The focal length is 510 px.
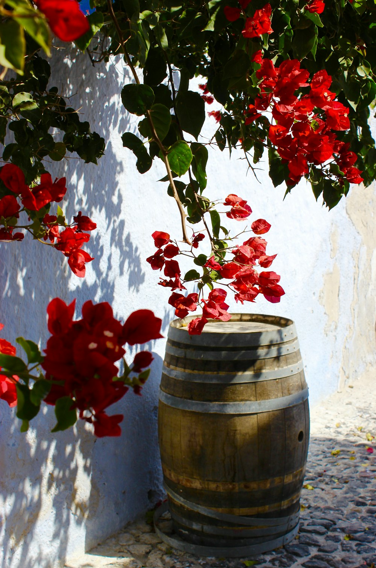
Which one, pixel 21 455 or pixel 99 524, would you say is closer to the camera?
pixel 21 455

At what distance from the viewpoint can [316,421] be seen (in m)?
3.30

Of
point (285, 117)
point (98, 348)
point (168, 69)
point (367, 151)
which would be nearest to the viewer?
point (98, 348)

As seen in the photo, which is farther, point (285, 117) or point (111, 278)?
point (111, 278)

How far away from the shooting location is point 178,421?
1798 millimetres

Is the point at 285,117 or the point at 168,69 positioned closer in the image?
the point at 285,117

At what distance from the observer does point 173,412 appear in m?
1.82

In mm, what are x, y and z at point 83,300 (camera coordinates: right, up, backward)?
(-387, -61, -1895)

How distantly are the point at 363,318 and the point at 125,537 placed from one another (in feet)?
9.27

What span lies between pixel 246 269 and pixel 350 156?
17.0 inches

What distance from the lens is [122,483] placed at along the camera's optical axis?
2074 mm

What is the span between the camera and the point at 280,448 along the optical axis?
178 centimetres

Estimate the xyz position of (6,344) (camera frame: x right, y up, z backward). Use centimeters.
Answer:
(-27, -9, -77)

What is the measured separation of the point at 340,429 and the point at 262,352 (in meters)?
1.71

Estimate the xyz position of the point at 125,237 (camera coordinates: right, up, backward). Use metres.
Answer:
(-0.26, 0.19, -2.08)

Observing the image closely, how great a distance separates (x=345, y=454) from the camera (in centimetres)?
283

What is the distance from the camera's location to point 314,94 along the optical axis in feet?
3.45

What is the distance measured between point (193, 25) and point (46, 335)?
43.0 inches

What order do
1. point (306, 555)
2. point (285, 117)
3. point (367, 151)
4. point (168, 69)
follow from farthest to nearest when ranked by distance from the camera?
point (168, 69), point (306, 555), point (367, 151), point (285, 117)

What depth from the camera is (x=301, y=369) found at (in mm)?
1899

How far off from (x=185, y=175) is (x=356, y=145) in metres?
0.84

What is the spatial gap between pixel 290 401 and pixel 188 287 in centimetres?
81

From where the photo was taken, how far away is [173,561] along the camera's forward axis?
1.84 m
